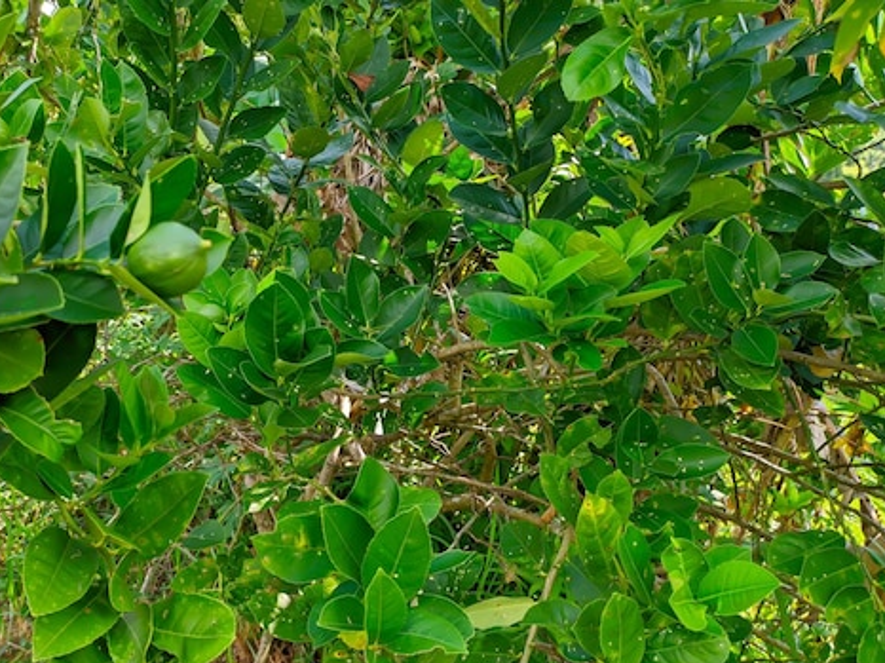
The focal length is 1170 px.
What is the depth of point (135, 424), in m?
0.879
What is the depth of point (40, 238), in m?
0.669
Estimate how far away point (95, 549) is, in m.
0.842
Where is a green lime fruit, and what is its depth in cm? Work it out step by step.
Position in the image: (169, 259)
Opposite edges: (128, 263), (206, 255)
Span in pixels = √((206 − 128)² + (263 − 255)²) = 78 px
True span ≈ 4.2 cm
Distance = focal length × true span / span in pixels = 1170 × 4.2 / 78 = 63.0 cm
